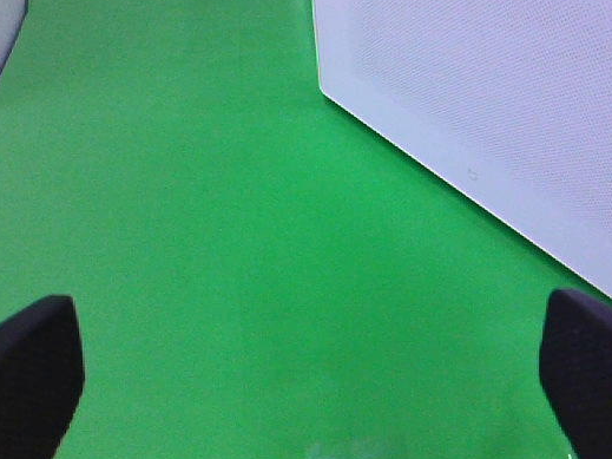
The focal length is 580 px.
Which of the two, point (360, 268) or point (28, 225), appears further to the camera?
point (28, 225)

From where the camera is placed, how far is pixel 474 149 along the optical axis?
0.414 metres

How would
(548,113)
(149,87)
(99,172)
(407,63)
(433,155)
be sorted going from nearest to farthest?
1. (548,113)
2. (407,63)
3. (433,155)
4. (99,172)
5. (149,87)

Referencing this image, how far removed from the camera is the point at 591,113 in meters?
0.316

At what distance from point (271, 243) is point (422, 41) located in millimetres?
188

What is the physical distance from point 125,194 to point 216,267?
0.116 metres

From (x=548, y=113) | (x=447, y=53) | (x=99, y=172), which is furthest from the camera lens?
(x=99, y=172)

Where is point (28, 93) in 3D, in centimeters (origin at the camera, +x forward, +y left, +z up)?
(58.9, 28.1, 13.8)

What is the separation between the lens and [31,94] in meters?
0.588

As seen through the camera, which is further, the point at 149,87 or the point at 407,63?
the point at 149,87

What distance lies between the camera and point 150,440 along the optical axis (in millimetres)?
379

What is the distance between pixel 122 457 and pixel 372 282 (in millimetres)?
198

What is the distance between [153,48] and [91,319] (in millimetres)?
319

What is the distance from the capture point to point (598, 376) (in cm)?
10.3

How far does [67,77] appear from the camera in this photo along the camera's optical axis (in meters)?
0.601

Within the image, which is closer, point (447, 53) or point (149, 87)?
point (447, 53)

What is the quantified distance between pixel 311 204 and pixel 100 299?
176 millimetres

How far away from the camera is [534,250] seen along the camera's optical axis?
43.5 centimetres

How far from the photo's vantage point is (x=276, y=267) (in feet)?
1.461

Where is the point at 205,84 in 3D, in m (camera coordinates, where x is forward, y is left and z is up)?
(0.578, 0.101, 0.146)

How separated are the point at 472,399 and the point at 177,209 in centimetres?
26.8

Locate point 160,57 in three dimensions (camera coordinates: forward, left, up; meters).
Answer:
(0.610, 0.154, 0.183)

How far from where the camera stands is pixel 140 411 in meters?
0.390
